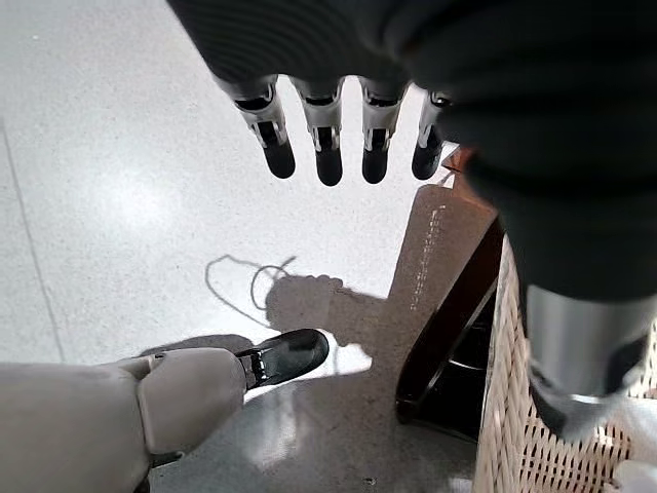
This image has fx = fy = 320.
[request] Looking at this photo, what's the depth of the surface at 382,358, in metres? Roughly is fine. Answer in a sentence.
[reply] The camera is separated from the surface at 382,358 by 0.55 m.
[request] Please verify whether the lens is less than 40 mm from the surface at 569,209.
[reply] No.
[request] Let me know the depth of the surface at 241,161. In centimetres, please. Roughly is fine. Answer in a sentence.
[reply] The distance from the camera to the surface at 241,161 is 59 cm.
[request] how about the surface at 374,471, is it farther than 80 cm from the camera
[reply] No.
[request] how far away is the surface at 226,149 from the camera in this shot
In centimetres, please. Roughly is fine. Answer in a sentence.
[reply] The camera is separated from the surface at 226,149 by 59 cm.
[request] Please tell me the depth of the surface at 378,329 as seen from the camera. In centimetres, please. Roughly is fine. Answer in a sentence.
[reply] Relative to the camera, the surface at 378,329 sits at a depth of 56 cm.
